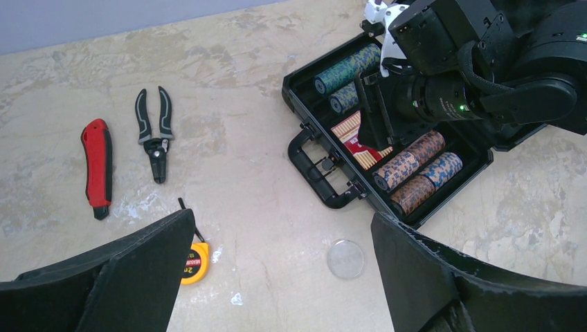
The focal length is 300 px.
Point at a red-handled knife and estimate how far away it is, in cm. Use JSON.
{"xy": [96, 141], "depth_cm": 46.5}
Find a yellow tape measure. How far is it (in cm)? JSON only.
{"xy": [199, 256], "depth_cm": 42.5}
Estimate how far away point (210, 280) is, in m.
0.435
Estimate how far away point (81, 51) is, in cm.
54.0
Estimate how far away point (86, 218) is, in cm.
44.6
